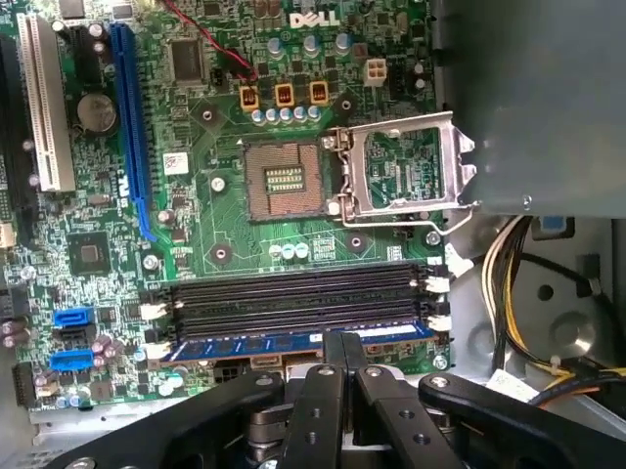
In camera coordinates, the ram has a depth of 20.0 centimetres.
The real-world width of the processor socket is close to 4.1 centimetres.
From the ram located at (245,344) to the processor socket located at (285,180) it is 9.0 centimetres.
The processor socket lies at roughly 21.1 centimetres from the camera.
